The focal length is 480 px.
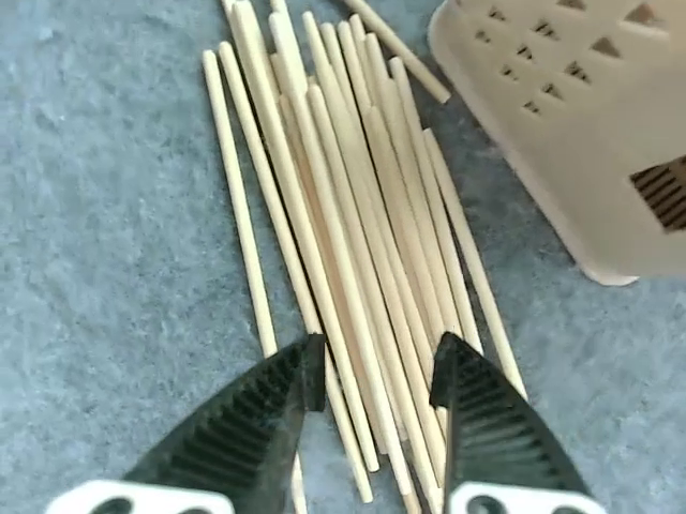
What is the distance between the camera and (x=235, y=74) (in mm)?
197

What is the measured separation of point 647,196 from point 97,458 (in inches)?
8.57

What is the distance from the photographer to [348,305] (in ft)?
0.62

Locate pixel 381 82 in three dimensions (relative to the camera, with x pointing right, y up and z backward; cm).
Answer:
(1.0, 7.2, -19.9)

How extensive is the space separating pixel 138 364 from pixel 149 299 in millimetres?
26

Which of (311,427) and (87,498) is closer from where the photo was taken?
(87,498)

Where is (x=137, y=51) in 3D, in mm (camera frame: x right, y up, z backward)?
(-89, 84, -199)

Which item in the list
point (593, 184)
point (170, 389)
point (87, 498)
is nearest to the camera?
point (87, 498)

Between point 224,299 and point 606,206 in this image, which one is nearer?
point 606,206

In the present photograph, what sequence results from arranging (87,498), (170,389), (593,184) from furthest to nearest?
(170,389) → (593,184) → (87,498)

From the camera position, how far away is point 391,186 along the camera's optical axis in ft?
0.65

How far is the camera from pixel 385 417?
0.612 ft

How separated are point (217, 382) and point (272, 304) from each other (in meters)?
0.04

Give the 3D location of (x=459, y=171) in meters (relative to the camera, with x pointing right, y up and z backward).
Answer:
(0.044, 0.037, -0.207)

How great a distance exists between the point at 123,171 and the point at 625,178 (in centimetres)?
18.4

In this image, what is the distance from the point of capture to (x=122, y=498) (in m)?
0.07

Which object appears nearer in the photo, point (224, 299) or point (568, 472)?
point (568, 472)

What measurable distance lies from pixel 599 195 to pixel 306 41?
13.2 cm

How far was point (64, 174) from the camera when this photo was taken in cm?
19.3

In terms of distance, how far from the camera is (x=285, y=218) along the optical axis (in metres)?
0.20

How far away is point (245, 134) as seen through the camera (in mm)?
197

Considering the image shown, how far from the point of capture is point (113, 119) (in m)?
0.20

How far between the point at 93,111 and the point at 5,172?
0.136ft
